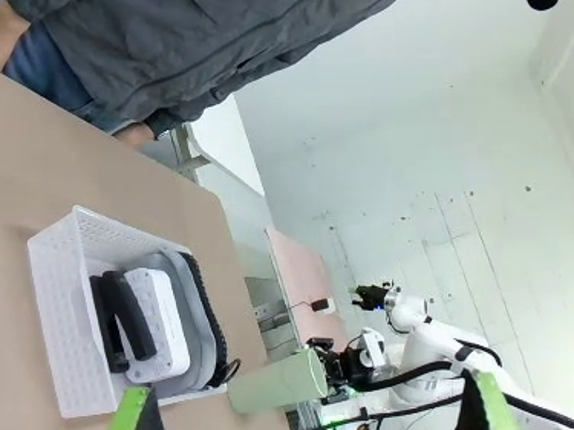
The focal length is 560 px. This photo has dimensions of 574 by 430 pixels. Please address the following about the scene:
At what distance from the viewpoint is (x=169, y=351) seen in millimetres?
623

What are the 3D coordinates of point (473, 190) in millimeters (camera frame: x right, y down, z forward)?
(1344, -178, 3845)

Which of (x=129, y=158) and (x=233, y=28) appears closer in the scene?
(x=233, y=28)

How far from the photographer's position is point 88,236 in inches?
23.62

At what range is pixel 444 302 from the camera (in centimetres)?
375.6

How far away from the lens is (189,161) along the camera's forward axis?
4.896 ft

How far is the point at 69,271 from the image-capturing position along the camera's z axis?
51.5 centimetres

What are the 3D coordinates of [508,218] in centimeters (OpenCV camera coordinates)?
(156.5, 1.8, 370.7)

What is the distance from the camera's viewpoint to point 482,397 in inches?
4.78

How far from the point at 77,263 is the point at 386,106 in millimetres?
3739

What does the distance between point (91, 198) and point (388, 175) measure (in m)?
3.551

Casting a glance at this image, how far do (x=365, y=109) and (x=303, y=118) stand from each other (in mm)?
461

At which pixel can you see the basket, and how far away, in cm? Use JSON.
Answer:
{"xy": [63, 340], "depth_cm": 50.7}

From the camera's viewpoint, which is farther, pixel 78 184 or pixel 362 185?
pixel 362 185

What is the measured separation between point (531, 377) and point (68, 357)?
3579 mm

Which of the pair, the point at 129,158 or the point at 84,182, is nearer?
the point at 84,182

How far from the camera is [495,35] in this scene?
3418 mm

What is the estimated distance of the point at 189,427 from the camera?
0.742 metres
